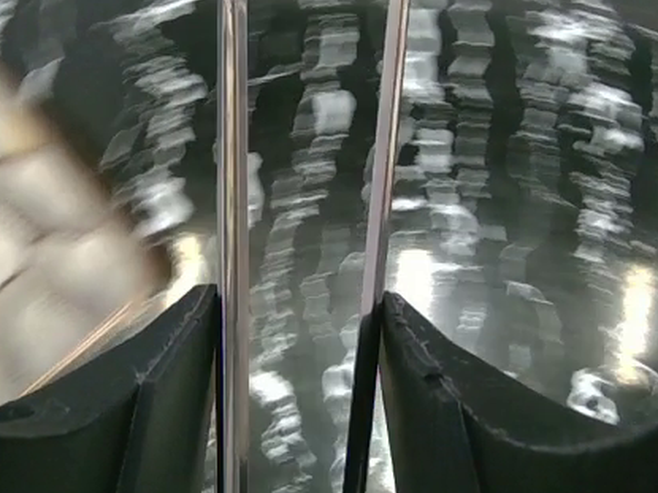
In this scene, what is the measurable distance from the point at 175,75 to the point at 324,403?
0.240 metres

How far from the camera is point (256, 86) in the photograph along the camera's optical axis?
0.405 m

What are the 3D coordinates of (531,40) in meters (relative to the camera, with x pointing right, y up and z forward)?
(0.135, 0.137, 0.409)

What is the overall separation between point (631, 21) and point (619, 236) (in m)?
0.144

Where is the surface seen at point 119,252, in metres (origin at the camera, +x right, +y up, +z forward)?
(-0.136, -0.004, 0.397)

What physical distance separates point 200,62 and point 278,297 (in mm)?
164

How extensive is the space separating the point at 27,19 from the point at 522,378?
409mm

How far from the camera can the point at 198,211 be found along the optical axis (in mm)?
408

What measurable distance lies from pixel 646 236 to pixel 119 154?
0.356 meters

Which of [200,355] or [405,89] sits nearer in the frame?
[200,355]

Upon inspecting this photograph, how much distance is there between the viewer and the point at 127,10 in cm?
40.0

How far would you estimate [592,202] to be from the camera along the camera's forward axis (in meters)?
0.416

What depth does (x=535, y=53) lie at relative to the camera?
41.0 centimetres

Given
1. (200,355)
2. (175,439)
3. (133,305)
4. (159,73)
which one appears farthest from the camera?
(159,73)

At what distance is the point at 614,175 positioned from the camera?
0.416m

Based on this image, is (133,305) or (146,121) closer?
(133,305)

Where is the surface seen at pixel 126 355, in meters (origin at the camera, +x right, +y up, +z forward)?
(-0.032, -0.017, 0.098)

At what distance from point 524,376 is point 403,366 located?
1.091 feet

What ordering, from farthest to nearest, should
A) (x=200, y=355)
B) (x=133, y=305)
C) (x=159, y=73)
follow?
1. (x=159, y=73)
2. (x=133, y=305)
3. (x=200, y=355)

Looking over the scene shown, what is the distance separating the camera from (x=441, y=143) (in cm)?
41.1

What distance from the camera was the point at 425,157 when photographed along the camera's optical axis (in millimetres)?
411

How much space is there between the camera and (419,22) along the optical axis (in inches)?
16.00

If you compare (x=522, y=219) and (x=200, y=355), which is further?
(x=522, y=219)
